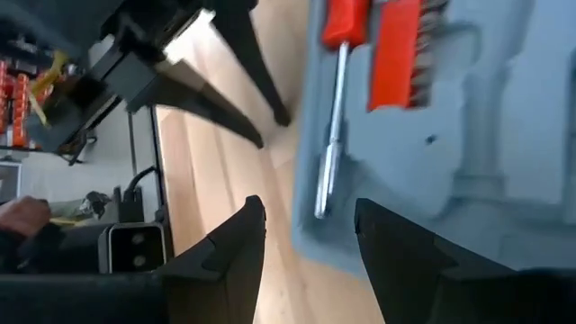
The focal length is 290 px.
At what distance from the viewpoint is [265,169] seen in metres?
0.191

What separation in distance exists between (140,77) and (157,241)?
0.515 ft

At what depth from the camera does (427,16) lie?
0.388ft

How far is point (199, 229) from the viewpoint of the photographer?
23.6 centimetres

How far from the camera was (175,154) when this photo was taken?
0.895ft

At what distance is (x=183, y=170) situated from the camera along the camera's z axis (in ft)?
0.853

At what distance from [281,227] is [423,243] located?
0.115 metres

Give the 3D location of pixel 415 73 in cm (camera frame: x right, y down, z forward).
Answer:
(5.3, -3.7, 12.0)

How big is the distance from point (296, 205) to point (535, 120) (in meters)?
0.098

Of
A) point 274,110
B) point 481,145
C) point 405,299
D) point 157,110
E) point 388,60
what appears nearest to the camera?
point 405,299

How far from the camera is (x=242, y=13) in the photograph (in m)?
0.140

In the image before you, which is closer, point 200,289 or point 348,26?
point 200,289

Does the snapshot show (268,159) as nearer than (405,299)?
No

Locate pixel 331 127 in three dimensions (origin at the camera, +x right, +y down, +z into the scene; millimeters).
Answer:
(21, -17, 139)

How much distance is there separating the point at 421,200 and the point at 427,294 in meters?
0.055

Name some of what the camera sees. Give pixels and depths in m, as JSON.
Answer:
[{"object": "red-handled screwdriver", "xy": [341, 85], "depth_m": 0.137}]

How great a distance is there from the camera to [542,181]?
9.0 centimetres

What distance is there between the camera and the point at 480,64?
10.5 cm
